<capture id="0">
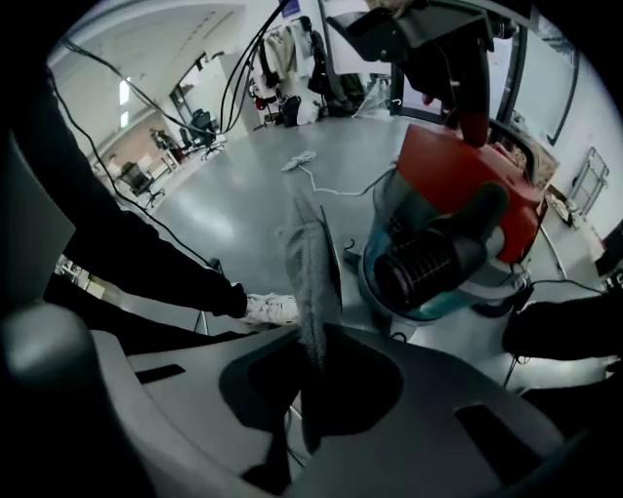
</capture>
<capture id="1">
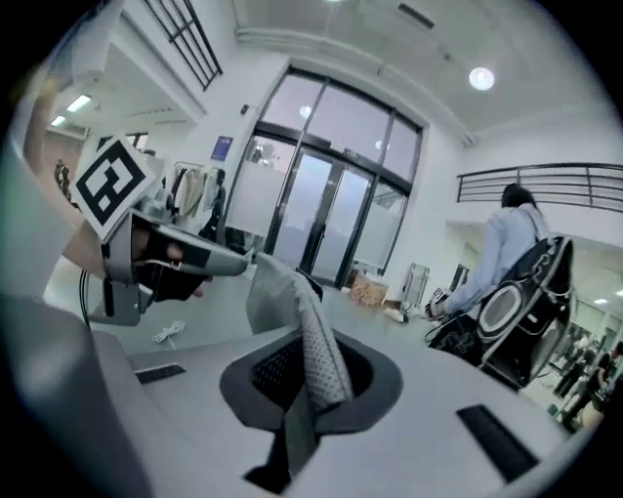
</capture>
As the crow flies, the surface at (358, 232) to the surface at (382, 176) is 134.8 centimeters.
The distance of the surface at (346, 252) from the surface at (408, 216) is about 163.3 centimeters.
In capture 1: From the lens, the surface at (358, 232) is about 298.6 centimeters away.
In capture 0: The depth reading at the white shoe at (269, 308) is 41.3 centimeters.
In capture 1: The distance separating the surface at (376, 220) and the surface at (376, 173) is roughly 102.5 centimeters.
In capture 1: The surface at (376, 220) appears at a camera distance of 306.0 centimeters.
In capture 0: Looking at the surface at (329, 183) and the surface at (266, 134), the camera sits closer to the surface at (329, 183).
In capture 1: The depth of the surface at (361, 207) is 293.0 centimeters.
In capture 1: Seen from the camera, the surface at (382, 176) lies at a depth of 279.4 centimeters.
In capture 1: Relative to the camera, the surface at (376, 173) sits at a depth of 276.4 centimeters.
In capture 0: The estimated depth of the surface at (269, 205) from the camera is 81.0 centimeters.
